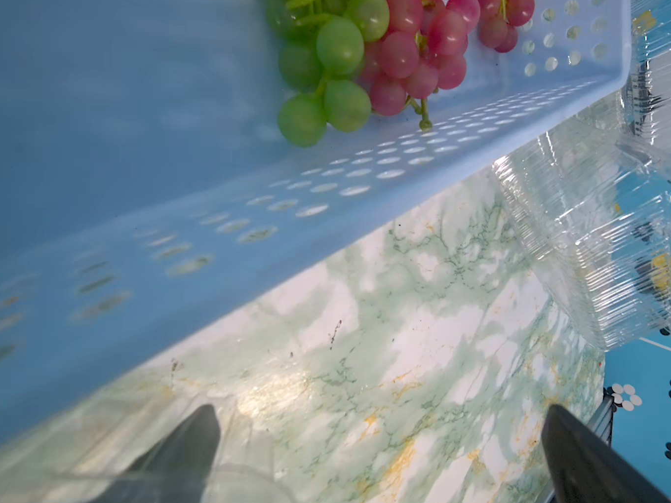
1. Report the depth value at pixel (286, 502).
18 cm.
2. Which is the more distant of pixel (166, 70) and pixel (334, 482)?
Pixel (334, 482).
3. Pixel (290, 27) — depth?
14 cm.
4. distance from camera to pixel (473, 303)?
26 cm.
